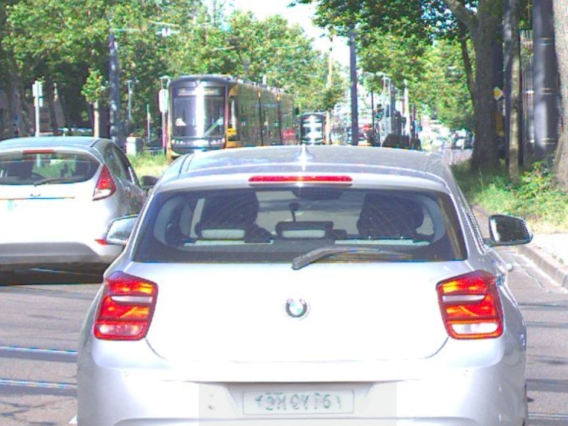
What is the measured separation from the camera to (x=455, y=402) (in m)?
9.28

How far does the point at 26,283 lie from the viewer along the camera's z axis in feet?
83.9

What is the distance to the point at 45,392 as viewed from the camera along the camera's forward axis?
14.9 meters

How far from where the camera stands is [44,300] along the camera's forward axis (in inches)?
901

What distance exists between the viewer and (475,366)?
935 cm

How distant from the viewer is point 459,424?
9.31m

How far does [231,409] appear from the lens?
358 inches
